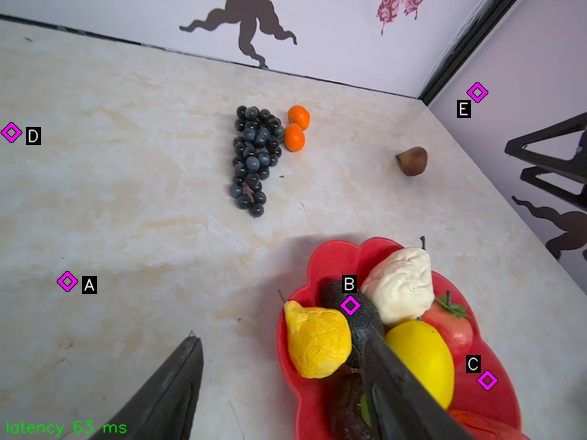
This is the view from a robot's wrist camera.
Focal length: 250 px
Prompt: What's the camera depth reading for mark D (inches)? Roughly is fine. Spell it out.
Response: Ten inches

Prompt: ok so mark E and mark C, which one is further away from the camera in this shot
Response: Mark E

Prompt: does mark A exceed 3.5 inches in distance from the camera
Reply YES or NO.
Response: YES

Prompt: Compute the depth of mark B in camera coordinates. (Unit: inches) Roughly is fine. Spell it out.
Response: Ten inches

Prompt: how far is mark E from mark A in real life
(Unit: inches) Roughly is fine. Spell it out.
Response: Thirty-eight inches

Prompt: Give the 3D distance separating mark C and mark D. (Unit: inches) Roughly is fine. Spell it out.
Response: Twenty-three inches

